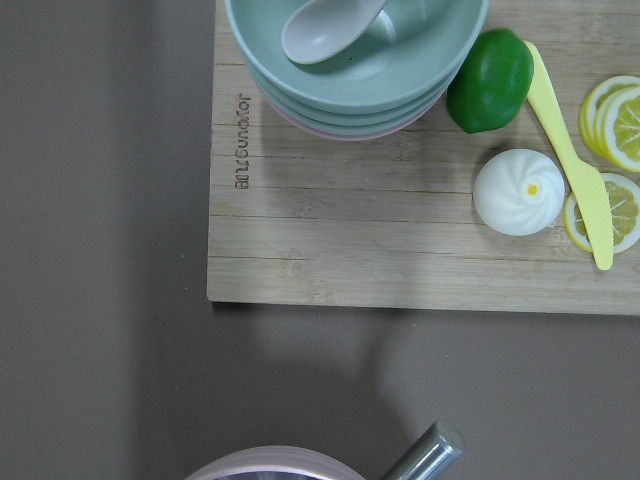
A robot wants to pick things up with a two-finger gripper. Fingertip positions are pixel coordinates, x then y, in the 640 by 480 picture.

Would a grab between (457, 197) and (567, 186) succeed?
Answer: Yes

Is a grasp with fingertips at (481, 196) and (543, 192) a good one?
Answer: No

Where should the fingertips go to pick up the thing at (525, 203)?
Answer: [[502, 138], [523, 248]]

